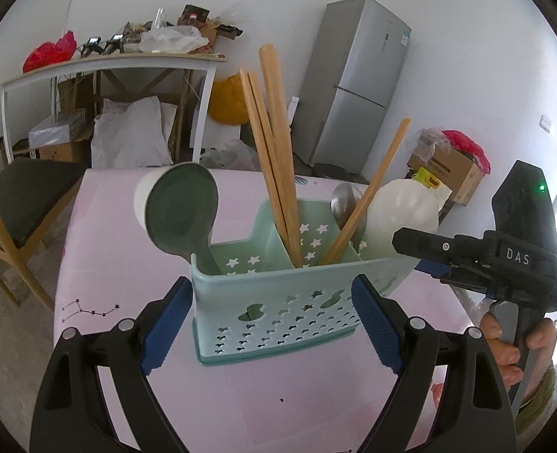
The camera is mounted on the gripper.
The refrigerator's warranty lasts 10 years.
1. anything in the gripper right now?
Yes, its black fingers are around the two ends of a green utensil holder.
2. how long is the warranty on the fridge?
The fridge's warranty lasts 10 years.
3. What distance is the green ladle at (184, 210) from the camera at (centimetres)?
~10.8 cm
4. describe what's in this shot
A green holder full of kitchen utensils sits over a pink tabletop between black gripper fingers, with a fridge, a cluttered side table and a cardboard box behind it.
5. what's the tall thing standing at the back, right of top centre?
It's a grey refrigerator.
